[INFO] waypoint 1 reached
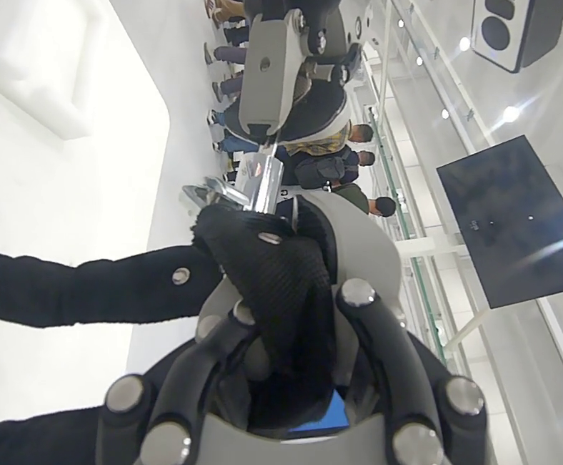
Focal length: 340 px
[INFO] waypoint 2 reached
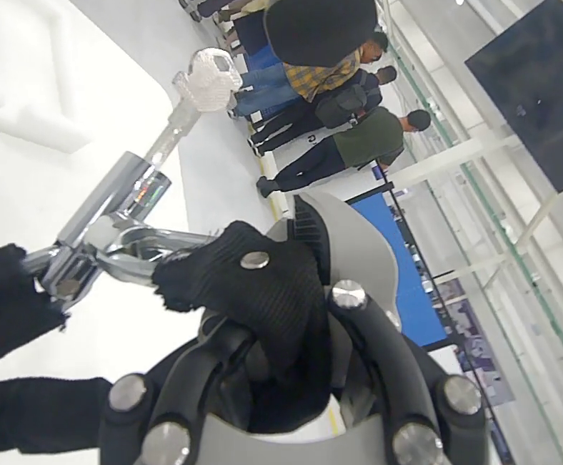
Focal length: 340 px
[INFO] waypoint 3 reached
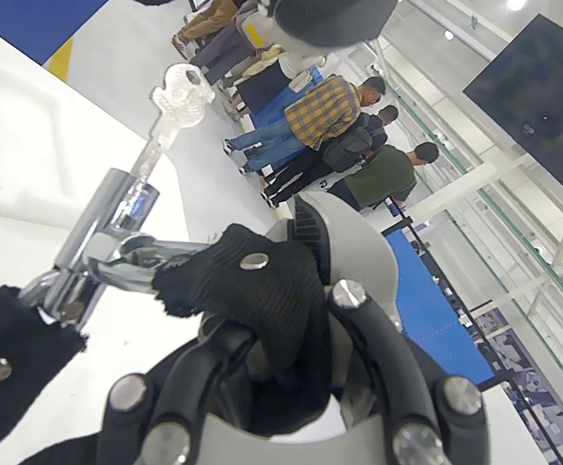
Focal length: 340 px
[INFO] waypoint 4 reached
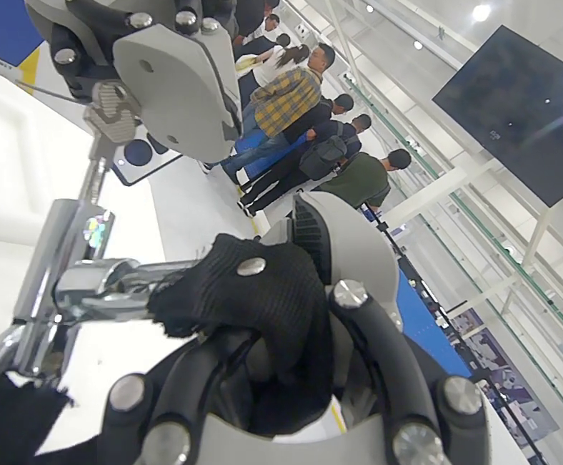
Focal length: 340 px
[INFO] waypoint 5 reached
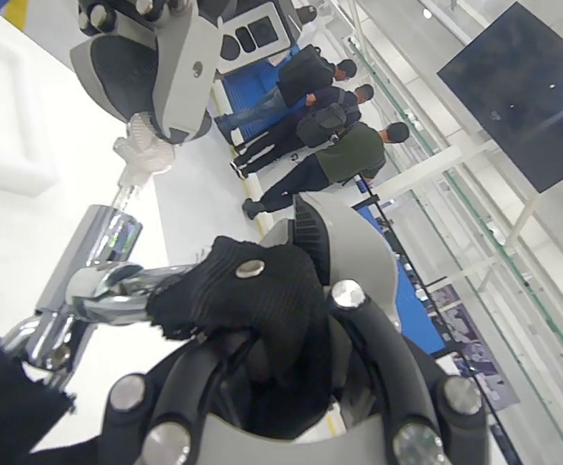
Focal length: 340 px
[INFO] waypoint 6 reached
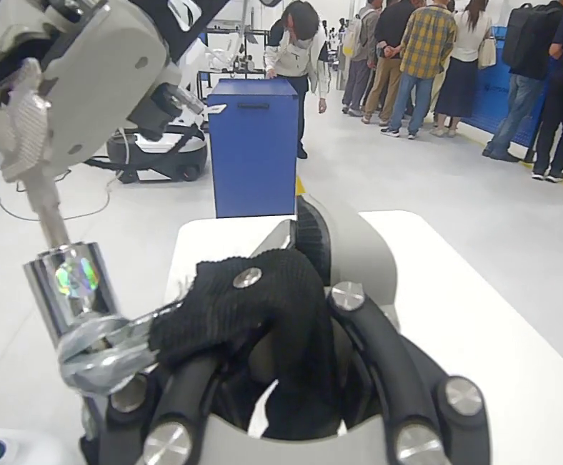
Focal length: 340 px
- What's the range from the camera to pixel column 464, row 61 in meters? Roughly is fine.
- 3.4 meters.
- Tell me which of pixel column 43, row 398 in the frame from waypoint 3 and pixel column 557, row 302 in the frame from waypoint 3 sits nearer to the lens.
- Pixel column 43, row 398 in the frame from waypoint 3.
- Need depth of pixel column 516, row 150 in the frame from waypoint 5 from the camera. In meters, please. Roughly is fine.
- 2.6 meters.
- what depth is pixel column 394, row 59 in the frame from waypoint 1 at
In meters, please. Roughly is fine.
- 5.6 meters.
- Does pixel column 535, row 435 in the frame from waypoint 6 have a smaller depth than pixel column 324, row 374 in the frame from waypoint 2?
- No.
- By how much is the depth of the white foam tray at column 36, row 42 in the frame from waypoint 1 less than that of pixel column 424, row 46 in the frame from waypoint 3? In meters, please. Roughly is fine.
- 4.3 meters.
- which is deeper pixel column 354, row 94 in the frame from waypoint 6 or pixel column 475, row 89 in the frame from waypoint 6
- Pixel column 354, row 94 in the frame from waypoint 6.
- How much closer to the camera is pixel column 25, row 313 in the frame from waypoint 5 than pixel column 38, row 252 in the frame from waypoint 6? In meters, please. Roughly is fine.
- 1.5 meters.
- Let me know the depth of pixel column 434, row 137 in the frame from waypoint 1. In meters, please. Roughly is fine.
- 4.9 meters.
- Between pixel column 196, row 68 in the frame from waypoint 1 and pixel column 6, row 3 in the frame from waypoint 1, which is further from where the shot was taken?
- Pixel column 196, row 68 in the frame from waypoint 1.
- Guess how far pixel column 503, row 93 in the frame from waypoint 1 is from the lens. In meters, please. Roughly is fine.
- 4.1 meters.
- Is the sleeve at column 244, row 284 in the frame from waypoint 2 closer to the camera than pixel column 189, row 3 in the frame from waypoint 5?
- Yes.
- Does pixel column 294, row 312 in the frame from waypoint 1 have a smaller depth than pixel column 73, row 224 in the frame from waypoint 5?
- Yes.
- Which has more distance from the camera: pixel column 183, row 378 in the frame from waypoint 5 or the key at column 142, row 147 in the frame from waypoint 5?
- The key at column 142, row 147 in the frame from waypoint 5.
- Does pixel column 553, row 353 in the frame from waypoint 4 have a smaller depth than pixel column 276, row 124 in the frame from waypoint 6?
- No.
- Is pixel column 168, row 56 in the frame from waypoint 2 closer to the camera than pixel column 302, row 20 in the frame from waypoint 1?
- No.
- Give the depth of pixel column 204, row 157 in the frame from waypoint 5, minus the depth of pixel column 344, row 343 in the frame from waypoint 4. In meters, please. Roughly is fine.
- 3.1 meters.
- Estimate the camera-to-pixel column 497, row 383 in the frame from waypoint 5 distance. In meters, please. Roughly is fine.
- 4.2 meters.
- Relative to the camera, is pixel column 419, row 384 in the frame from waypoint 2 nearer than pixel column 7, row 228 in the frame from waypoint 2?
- Yes.
